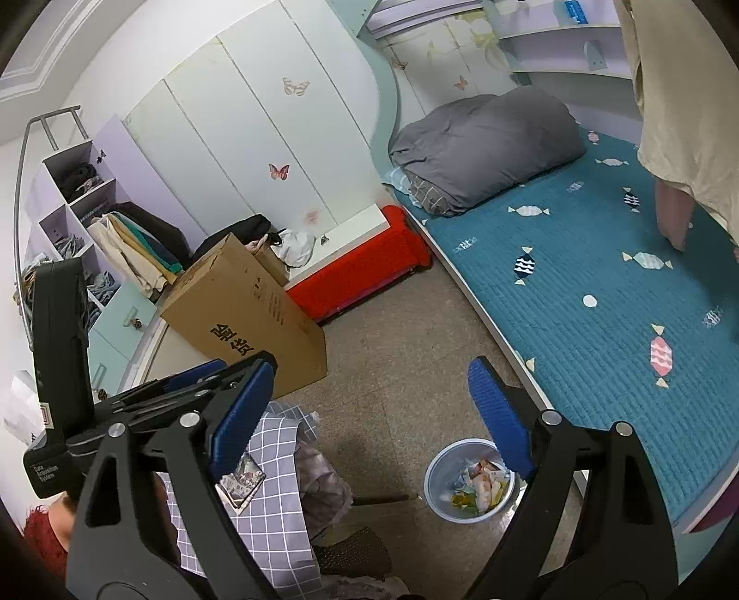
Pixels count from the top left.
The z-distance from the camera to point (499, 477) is 659 millimetres.
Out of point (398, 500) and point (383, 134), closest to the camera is point (398, 500).
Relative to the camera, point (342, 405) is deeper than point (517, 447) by 1213 millimetres.
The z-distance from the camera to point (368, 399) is 1237 millimetres.
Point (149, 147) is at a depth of 1193 millimetres.
